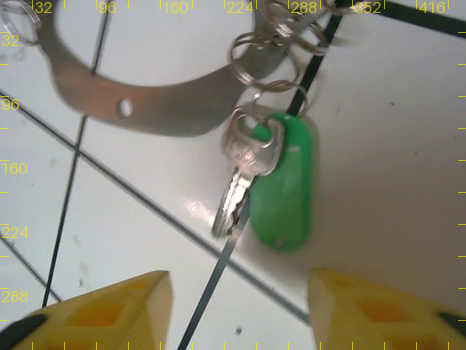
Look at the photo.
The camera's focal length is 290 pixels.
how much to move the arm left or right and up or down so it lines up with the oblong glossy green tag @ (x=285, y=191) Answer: 0.6in right, then 1.0in up
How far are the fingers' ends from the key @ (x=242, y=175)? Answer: 1.5in
